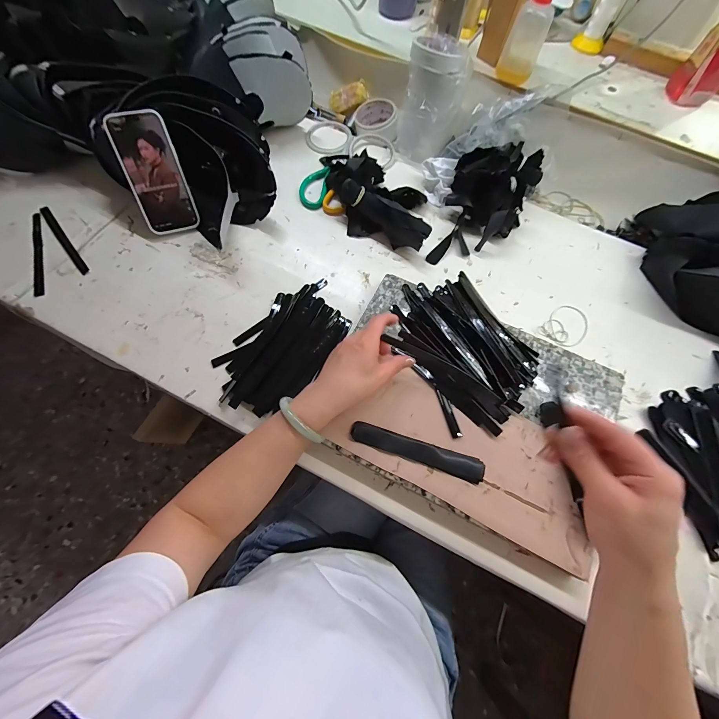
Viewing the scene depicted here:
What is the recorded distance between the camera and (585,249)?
56.5 centimetres

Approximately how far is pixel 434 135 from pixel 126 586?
0.748 meters

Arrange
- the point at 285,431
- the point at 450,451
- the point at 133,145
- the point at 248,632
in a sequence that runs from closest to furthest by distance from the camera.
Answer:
the point at 248,632 → the point at 285,431 → the point at 450,451 → the point at 133,145

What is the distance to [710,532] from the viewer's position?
398mm

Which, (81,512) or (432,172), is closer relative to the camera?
(432,172)

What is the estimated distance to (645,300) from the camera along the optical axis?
532mm

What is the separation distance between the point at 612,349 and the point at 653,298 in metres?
0.139

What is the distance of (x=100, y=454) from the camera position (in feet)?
3.394

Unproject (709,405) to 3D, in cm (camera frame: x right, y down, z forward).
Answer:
(49.6, 6.5, 44.3)

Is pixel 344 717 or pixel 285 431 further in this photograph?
pixel 285 431

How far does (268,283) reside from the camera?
513 mm

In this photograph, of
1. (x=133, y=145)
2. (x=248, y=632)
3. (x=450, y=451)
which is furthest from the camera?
(x=133, y=145)

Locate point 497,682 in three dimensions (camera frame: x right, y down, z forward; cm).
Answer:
(39.8, 93.4, 90.5)

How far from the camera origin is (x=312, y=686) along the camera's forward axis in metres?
0.215

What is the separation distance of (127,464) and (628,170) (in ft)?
4.968

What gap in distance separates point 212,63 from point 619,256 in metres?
0.803

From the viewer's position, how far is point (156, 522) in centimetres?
32.1

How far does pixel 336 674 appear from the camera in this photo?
226 mm

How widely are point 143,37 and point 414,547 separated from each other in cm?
98.0

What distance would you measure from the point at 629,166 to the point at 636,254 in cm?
16.3

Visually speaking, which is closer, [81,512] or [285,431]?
[285,431]

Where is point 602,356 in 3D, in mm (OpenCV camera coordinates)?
(382, -5, 492)

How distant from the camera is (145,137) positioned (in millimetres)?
480
